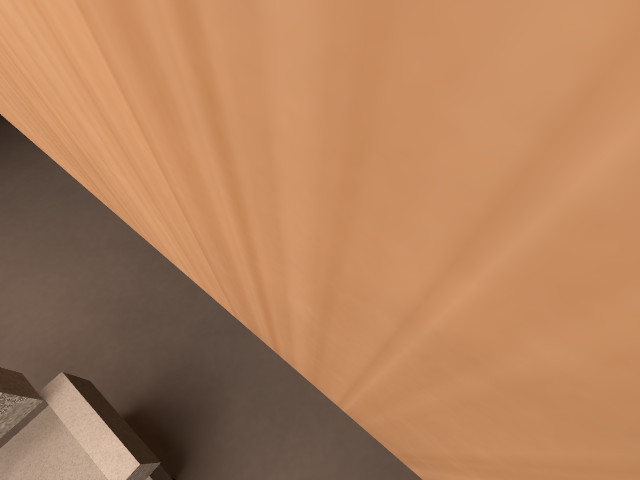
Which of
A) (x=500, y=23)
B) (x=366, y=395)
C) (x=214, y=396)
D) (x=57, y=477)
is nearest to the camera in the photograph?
(x=500, y=23)

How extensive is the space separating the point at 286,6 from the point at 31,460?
6.737 feet

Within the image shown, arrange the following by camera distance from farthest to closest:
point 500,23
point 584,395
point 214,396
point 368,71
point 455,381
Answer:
point 214,396, point 455,381, point 584,395, point 368,71, point 500,23

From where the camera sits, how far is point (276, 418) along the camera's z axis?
201.7 cm

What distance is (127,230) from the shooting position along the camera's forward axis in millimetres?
2649

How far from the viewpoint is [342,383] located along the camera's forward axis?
45.2cm

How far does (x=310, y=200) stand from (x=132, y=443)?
1.639 metres

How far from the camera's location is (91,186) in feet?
2.468

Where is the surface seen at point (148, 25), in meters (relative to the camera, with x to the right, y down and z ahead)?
(-0.085, -0.106, 0.169)

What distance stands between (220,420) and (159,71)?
219.8cm

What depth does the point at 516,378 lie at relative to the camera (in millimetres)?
171

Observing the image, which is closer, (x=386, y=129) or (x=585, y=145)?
(x=585, y=145)

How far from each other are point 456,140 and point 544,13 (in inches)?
1.46

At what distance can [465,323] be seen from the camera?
0.548 ft

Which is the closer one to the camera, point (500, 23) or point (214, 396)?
point (500, 23)

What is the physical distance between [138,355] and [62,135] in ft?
6.559

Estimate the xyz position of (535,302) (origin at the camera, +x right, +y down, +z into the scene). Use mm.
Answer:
(81, 23, 127)

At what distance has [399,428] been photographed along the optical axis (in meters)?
0.416

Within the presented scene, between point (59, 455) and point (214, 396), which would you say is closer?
point (59, 455)

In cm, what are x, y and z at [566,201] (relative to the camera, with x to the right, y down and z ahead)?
(6.8, -1.1, 9.4)

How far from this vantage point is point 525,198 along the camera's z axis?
10.1 centimetres

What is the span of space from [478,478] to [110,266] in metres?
2.726

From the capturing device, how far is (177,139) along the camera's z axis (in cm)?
24.5
